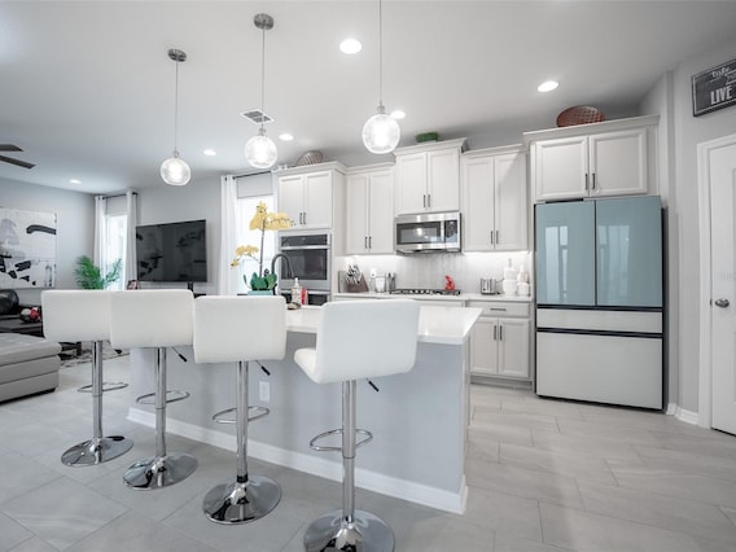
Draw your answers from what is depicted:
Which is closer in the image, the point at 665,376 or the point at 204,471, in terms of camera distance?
the point at 204,471

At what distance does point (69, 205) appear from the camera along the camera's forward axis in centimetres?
673

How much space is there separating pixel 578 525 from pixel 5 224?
27.7 ft

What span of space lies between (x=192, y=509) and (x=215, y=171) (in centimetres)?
522

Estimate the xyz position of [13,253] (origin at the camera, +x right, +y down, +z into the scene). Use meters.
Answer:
(-6.13, -0.39, 5.85)

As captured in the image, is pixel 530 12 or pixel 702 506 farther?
pixel 530 12

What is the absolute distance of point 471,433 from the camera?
268 centimetres

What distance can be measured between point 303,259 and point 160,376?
2.75m

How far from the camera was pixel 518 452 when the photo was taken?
7.82ft

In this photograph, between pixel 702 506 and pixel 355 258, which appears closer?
pixel 702 506

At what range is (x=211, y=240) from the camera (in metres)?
6.03

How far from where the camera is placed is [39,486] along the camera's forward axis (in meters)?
1.87

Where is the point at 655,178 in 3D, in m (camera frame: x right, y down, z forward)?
(2.52, -0.86, 3.27)

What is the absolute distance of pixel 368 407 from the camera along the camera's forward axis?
1.94 m

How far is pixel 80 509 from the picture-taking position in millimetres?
1692

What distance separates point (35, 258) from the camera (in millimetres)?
6142

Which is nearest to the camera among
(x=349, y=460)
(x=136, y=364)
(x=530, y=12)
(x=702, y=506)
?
(x=349, y=460)

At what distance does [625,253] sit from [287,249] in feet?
11.9

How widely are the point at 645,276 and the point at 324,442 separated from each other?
299cm

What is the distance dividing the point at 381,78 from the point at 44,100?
10.8ft

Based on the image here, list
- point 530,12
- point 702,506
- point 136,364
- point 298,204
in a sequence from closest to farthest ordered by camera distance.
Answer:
point 702,506
point 530,12
point 136,364
point 298,204

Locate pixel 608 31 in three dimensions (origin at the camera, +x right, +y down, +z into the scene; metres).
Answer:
(1.67, -1.70, 2.56)

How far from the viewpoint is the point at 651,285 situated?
3.14 metres
